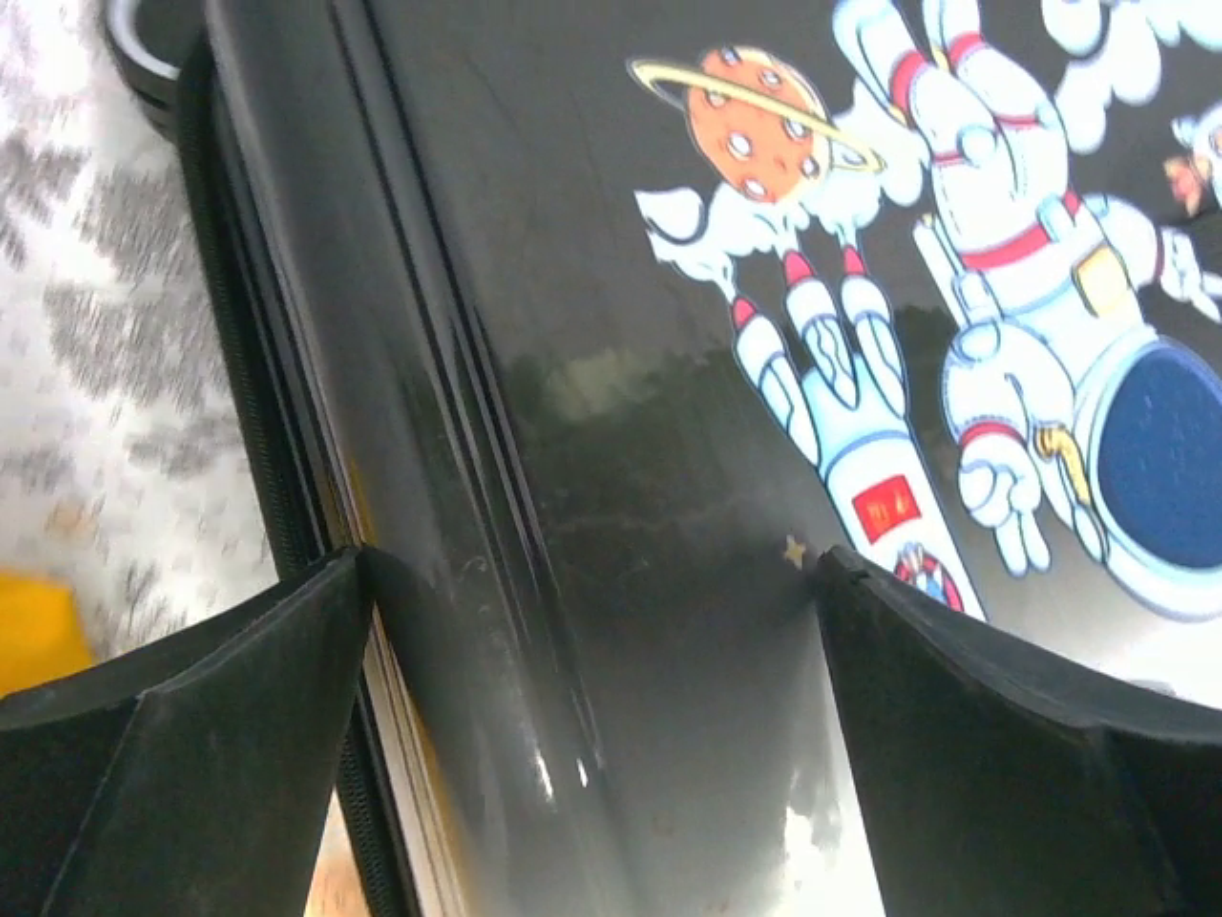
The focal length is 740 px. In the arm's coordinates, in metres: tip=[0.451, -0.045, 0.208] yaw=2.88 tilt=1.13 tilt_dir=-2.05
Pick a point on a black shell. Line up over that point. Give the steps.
Black shell: at (631, 478)
Where the gripper would land: (598, 562)
Error right in the image ≈ -0.001 m
Error up in the image ≈ 0.013 m
Image right, in the arm's axes = (cos(yaw), sin(yaw)) = (cos(2.88), sin(2.88)) = (-0.966, 0.259)
Image up, in the arm's axes = (-sin(yaw), cos(yaw)) = (-0.259, -0.966)
Move = error right × image right + error up × image up = -0.001 × (-0.966, 0.259) + 0.013 × (-0.259, -0.966) = (-0.002, -0.013) m
Target = tip + move = (0.451, -0.045) + (-0.002, -0.013) = (0.449, -0.058) m
Length of the move = √((-0.002)² + (-0.013)²) = 0.013 m
Lined up before the move (within 0.02 m)? 0.013 < 0.02, so yes
